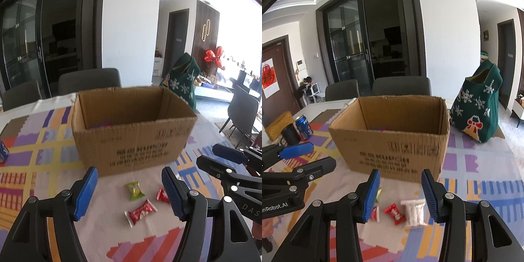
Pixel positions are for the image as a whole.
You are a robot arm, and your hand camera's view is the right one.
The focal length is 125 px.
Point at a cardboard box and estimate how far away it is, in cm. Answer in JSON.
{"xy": [392, 145], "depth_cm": 20.4}
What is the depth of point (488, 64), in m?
0.258
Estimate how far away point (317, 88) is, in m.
1.717
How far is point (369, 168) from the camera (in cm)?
28.3
